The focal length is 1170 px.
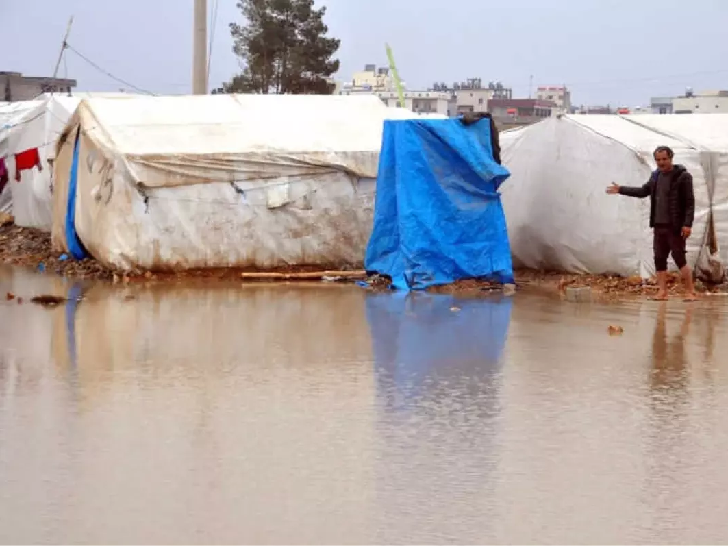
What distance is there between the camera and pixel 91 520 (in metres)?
5.09

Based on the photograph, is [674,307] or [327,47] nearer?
[674,307]

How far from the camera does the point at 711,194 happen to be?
44.9ft

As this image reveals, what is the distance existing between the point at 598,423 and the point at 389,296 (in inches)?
247

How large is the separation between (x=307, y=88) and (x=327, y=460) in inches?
1671

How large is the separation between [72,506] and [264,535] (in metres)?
0.95

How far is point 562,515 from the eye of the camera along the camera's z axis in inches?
207

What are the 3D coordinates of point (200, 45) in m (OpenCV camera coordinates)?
(-2.90, -4.03, 20.70)

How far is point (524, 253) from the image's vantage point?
609 inches

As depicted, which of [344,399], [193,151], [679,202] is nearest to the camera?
[344,399]

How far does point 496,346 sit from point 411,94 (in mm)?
70452

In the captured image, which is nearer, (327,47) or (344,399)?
(344,399)

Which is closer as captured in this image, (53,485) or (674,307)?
(53,485)

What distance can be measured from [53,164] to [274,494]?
13.4m

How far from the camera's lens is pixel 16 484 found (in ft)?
18.3

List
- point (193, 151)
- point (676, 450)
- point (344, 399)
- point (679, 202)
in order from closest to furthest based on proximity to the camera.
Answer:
1. point (676, 450)
2. point (344, 399)
3. point (679, 202)
4. point (193, 151)

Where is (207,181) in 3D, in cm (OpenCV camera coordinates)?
(-196, -114, 1463)

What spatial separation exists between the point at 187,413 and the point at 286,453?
1122 millimetres

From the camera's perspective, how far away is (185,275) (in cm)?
1462

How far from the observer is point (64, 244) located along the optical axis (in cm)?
1646

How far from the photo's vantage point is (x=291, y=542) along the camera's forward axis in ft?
16.0

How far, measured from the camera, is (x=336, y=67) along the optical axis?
160 feet

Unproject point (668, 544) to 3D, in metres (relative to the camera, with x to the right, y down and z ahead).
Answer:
(1.28, 1.14, 4.89)
